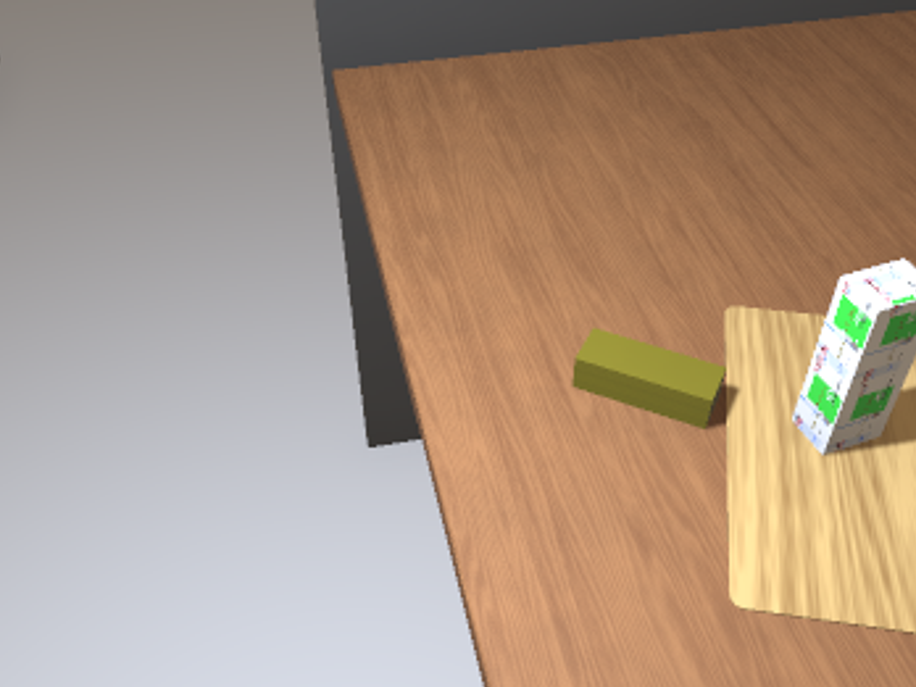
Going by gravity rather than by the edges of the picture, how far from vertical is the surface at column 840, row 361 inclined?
0°
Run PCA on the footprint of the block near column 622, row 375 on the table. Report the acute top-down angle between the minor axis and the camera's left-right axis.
63°
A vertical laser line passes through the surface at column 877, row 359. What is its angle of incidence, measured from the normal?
90°
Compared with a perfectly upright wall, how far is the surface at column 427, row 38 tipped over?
0°
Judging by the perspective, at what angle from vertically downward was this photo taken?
48°
